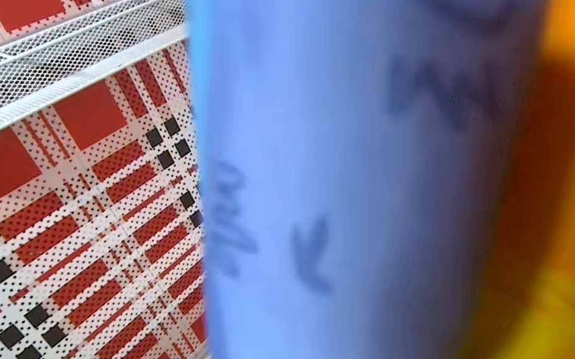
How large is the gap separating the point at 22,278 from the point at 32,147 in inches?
5.78

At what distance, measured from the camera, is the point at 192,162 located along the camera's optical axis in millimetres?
656

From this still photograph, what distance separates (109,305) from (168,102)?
278 millimetres

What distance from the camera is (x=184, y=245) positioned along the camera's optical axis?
0.661 m

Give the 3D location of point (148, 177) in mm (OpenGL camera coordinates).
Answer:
(-196, 4, -610)

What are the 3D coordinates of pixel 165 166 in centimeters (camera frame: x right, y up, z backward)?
(-17.6, 1.8, -62.5)

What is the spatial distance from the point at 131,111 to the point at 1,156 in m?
0.155

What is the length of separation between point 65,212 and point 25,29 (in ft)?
0.672

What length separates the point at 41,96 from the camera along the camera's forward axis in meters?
0.444

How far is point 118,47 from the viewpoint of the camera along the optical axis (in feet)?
1.664

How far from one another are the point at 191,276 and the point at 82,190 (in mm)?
211

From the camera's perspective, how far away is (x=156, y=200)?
2.039 ft

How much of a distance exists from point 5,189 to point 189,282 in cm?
28.0

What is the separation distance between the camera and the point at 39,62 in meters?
0.470

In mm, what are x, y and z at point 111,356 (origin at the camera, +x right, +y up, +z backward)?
(-242, -231, -599)

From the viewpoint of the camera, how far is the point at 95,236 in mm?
569

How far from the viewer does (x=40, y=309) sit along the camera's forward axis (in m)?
0.534

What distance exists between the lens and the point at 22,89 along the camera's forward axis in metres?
0.452
